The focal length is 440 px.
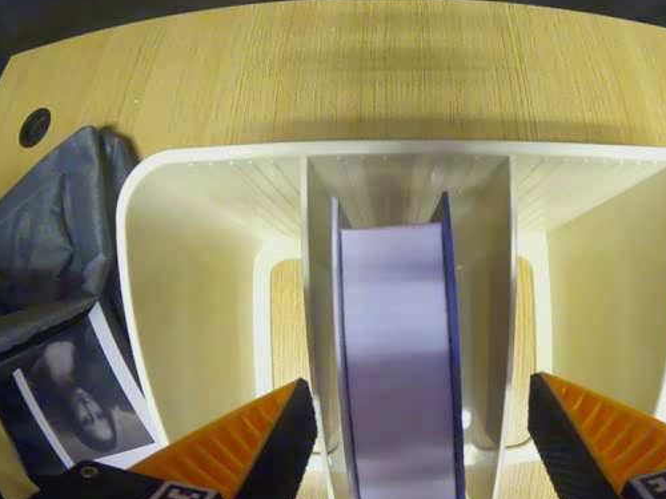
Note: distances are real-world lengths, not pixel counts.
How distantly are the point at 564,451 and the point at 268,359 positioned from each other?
25.0 centimetres

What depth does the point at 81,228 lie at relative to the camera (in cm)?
32.1

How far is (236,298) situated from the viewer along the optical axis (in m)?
0.30

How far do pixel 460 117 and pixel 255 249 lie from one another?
206 mm

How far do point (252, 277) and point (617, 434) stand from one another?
0.904ft

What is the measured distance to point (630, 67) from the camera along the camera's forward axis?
1.025 feet

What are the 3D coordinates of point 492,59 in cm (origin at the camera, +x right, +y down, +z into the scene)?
(14.0, -19.6, 33.1)

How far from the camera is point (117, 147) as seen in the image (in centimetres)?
35.7

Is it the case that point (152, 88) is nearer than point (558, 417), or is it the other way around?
point (558, 417)

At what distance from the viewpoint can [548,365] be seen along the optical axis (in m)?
0.29

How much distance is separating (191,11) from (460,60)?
0.29 m

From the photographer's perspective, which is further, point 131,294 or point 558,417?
point 131,294

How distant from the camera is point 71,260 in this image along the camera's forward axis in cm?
33.4

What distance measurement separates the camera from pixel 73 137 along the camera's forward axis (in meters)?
0.34

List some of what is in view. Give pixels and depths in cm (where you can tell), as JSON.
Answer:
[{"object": "schoolbag", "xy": [41, 236], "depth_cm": 32.5}, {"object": "bookshelf", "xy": [203, 262], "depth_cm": 25.0}, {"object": "book", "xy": [402, 366]}]

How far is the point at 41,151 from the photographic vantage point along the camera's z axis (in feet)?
1.26

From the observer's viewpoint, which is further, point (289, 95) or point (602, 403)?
point (289, 95)

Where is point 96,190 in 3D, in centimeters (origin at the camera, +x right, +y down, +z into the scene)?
(-20.6, -5.1, 32.4)
